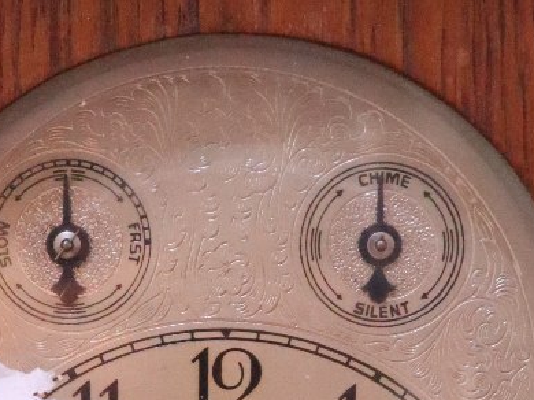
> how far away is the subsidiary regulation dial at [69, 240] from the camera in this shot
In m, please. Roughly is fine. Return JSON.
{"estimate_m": 0.60}
